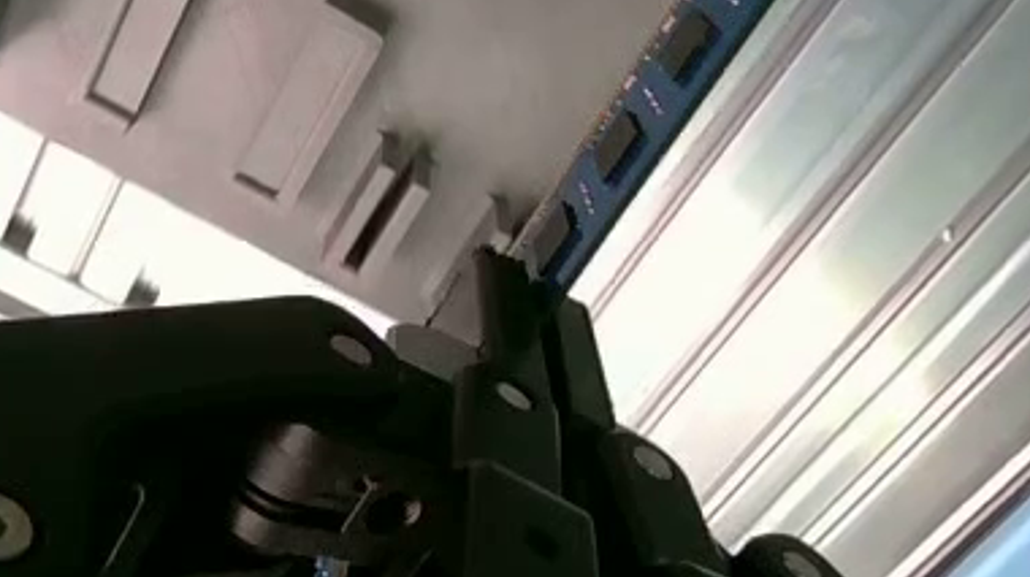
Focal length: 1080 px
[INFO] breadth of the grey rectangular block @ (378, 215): 2 cm.
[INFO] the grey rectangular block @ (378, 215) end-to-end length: 4 cm.
